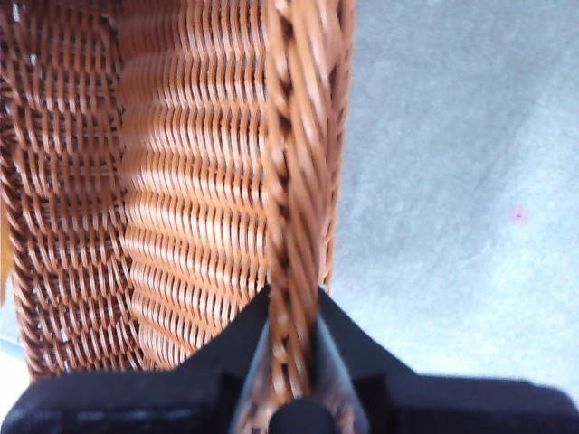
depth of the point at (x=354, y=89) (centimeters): 26
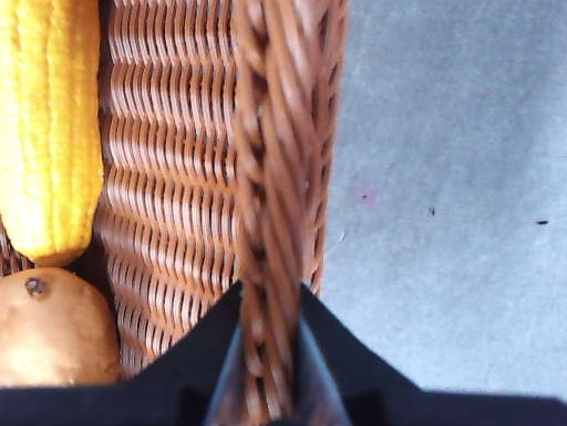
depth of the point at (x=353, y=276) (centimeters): 30
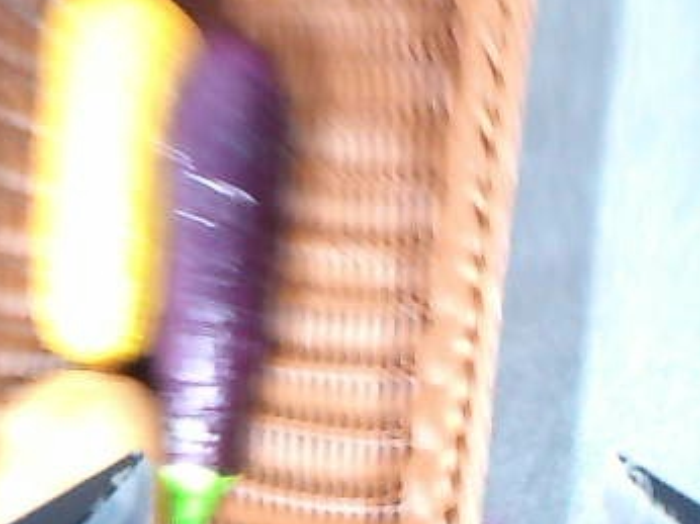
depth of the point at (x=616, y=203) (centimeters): 30
